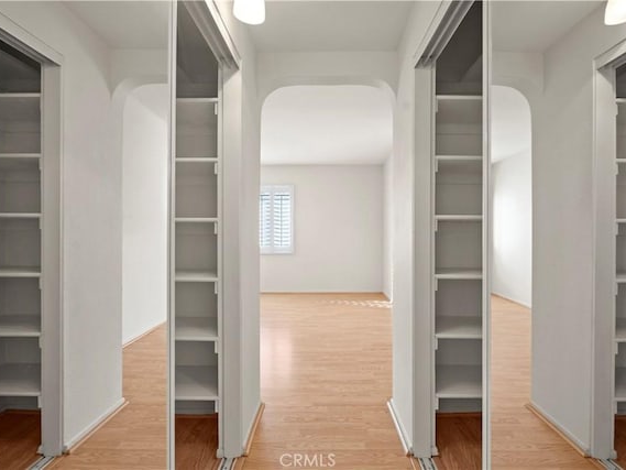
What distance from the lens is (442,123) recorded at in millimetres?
2082

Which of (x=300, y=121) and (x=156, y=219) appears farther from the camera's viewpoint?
(x=300, y=121)

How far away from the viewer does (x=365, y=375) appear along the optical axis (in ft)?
11.7

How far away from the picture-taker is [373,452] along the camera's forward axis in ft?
7.57

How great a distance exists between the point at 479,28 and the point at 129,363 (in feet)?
5.83

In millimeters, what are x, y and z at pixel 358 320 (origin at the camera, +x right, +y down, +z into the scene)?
(666, 1263, 6090)

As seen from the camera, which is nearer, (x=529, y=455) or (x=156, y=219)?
(x=529, y=455)

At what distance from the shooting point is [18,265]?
0.51 m

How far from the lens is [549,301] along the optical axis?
849mm

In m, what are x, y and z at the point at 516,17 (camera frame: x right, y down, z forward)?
(0.50, -0.54, 1.02)

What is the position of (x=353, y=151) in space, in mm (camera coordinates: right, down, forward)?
(769, -1573, 7788)

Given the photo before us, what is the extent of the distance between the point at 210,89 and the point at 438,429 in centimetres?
209

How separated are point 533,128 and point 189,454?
69.6 inches

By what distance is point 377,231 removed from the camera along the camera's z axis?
9.28 metres

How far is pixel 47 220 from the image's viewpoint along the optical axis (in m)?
0.56

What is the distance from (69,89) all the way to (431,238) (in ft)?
6.10

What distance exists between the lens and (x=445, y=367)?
2109 mm

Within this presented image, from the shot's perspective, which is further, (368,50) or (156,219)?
(368,50)

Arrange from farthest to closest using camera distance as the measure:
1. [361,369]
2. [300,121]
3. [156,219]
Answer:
[300,121] → [361,369] → [156,219]

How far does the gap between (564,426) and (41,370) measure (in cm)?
89

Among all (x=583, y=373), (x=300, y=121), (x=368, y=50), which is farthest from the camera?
(x=300, y=121)

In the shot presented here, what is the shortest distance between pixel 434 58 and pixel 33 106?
1994 mm

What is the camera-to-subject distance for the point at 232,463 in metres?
2.19
